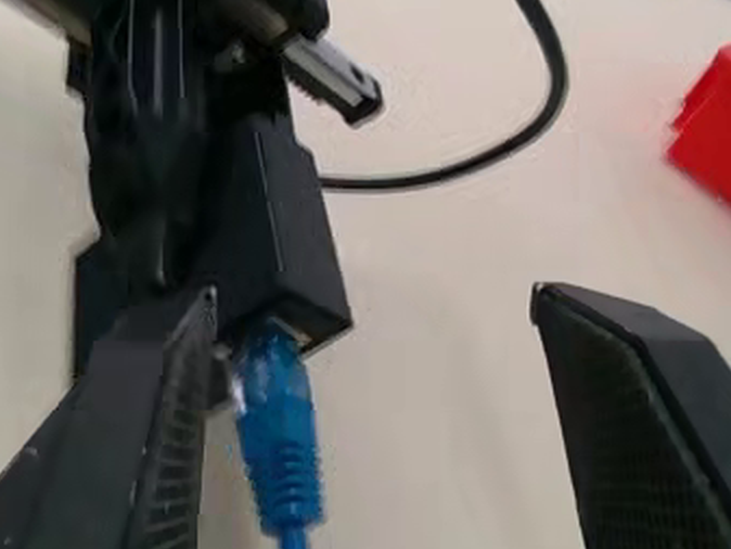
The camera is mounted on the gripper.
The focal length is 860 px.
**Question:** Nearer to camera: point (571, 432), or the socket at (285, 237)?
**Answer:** Pretty sure it's point (571, 432).

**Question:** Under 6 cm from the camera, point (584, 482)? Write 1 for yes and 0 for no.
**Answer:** 0

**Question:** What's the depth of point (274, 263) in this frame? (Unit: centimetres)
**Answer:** Around 14.6 cm.

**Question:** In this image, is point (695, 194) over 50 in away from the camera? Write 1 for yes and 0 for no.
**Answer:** 0

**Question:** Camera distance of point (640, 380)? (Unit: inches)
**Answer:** It's about 3.1 in away.

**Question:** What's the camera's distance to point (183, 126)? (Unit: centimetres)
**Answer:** Somewhere near 15.7 cm.

